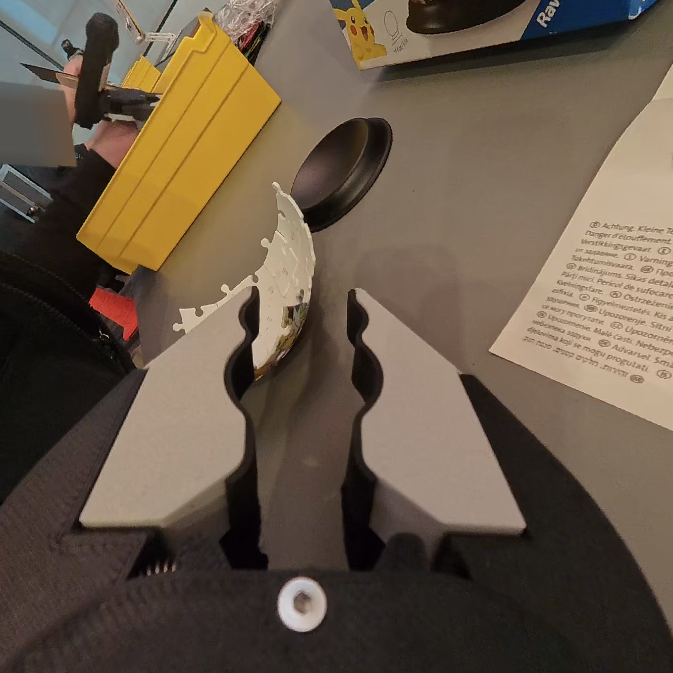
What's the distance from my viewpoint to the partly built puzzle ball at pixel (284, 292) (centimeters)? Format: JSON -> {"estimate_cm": 22.5}
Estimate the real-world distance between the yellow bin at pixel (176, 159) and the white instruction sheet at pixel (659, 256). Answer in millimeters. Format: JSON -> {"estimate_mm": 442}
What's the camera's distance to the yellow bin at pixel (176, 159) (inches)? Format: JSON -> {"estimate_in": 16.8}
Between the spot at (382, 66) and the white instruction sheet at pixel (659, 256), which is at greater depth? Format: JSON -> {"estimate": "spot at (382, 66)"}
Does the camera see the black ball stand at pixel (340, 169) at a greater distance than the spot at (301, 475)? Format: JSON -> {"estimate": true}
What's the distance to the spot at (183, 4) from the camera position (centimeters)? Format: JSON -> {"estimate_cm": 386.4}
